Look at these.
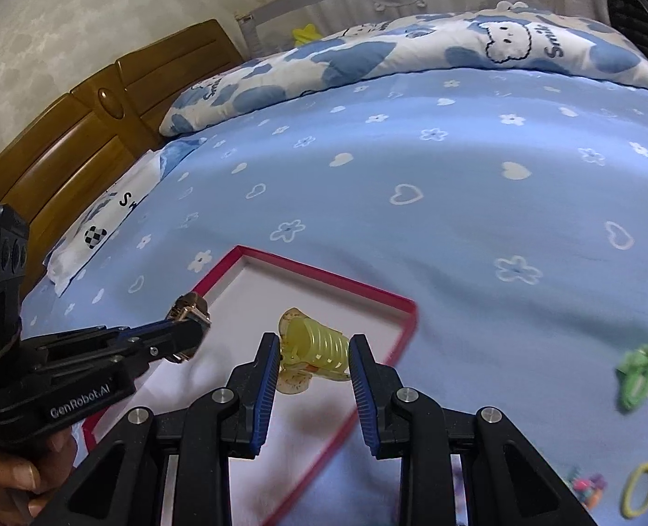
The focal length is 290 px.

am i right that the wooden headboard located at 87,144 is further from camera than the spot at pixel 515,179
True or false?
true

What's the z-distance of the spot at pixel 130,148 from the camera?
It's roughly 38.4 inches from the lens.

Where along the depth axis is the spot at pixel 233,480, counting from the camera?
Maybe 6.1 inches.

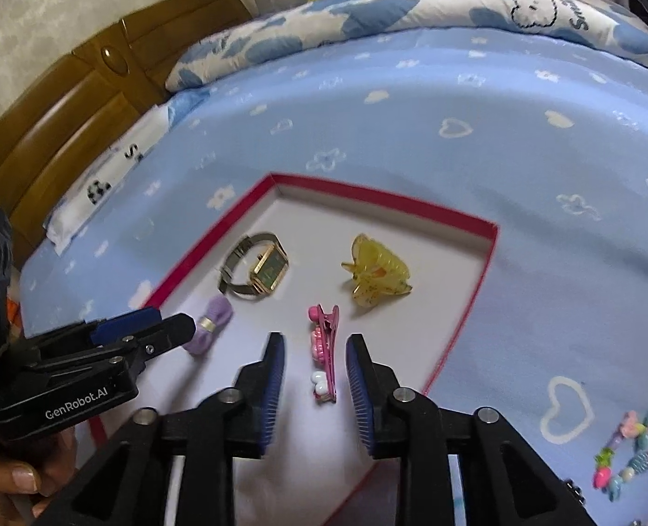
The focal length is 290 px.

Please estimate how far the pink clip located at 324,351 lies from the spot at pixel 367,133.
Straight line: 9.7 inches.

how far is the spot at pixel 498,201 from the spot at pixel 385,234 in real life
My estimate is 3.7 inches.

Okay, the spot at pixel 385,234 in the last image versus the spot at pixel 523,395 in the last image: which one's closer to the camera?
It looks like the spot at pixel 523,395 in the last image is nearer.

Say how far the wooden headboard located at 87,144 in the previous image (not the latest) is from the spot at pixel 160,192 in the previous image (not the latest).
That's roughly 24.6 inches.

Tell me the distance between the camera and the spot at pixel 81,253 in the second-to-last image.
Close to 23.9 inches.

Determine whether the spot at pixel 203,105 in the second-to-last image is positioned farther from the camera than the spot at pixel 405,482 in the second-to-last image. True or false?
true

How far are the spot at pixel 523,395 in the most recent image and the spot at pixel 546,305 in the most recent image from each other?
Estimated: 2.2 inches.

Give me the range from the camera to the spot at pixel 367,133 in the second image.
About 11.7 inches.

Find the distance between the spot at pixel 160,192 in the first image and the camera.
Looks like 27.2 inches.

